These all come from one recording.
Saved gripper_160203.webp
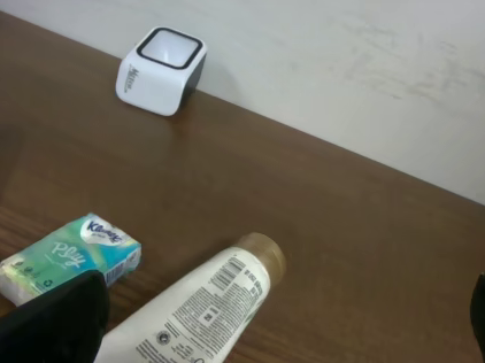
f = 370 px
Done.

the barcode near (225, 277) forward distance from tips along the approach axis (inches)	5.1
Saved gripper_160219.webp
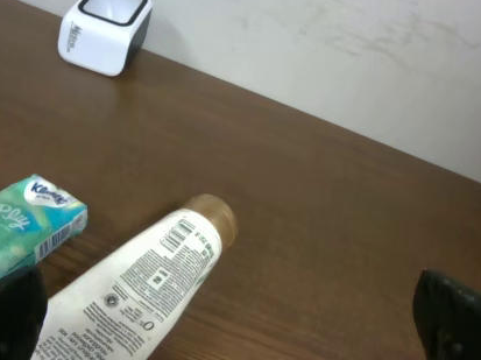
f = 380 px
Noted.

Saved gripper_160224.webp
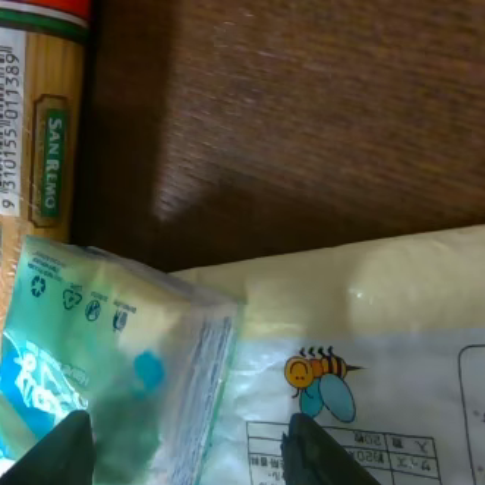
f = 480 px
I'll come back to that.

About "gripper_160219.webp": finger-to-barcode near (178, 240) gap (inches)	6.4
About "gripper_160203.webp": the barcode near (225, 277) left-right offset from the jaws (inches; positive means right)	-1.8
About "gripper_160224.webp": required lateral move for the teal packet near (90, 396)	left
